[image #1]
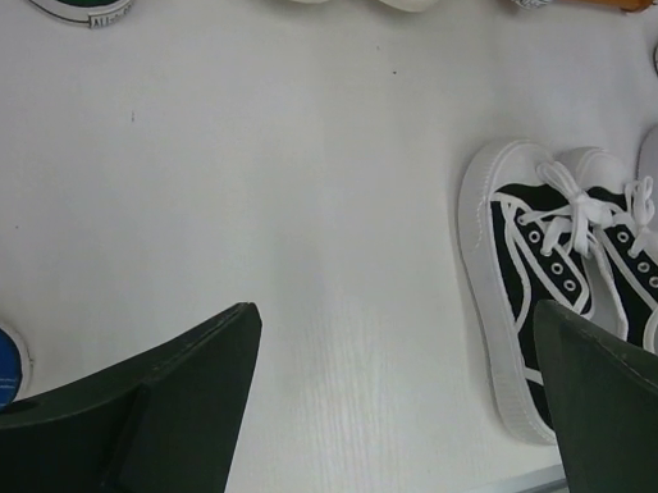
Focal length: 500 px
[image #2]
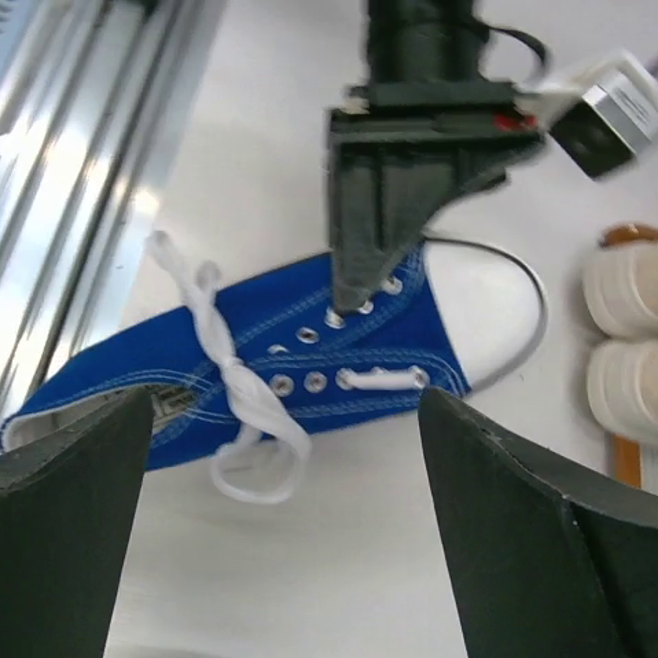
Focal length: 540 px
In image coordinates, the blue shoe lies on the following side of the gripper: right.
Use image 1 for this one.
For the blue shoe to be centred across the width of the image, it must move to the right.
